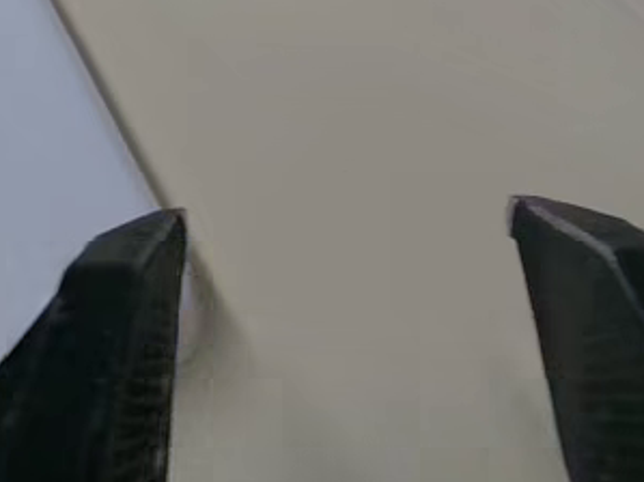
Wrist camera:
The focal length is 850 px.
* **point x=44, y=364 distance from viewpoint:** 0.069 m.
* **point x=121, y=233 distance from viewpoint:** 0.090 m.
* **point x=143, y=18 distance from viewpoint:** 0.268 m.
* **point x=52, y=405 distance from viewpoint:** 0.065 m.
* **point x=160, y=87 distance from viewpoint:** 0.253 m.
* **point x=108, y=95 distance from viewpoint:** 0.252 m.
